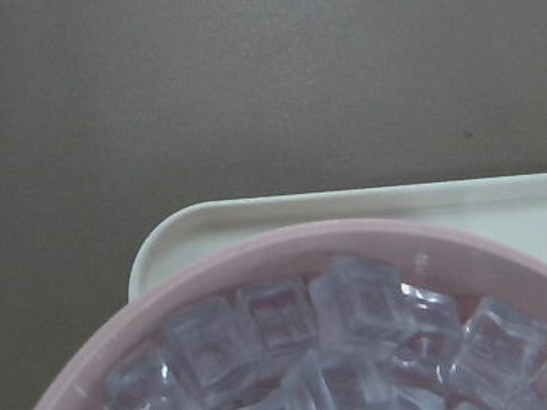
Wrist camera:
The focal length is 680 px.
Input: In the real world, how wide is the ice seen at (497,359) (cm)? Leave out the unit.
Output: 2.1
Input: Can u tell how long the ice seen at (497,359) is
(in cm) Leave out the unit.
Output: 3.0
